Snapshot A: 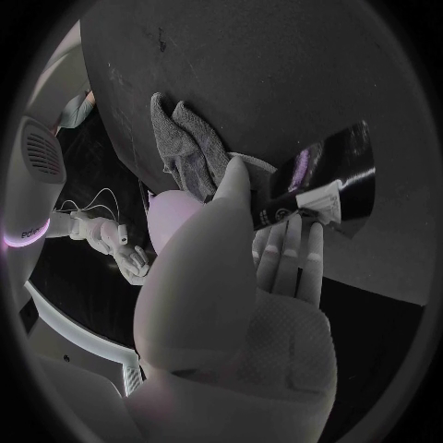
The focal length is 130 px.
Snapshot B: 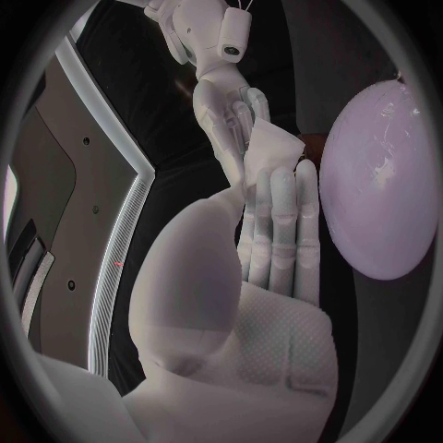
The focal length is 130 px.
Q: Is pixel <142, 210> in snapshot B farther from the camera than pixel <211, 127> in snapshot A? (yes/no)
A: yes
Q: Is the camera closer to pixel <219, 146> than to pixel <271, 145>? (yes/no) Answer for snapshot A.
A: no
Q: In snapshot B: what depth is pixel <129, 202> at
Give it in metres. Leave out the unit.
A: 1.232
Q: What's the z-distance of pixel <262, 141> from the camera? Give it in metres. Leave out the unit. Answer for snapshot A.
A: 0.112
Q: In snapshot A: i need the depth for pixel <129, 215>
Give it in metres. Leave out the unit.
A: 1.012
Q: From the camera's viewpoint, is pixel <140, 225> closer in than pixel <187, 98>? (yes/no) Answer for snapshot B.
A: no
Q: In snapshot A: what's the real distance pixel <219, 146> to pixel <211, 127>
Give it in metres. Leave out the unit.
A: 0.020
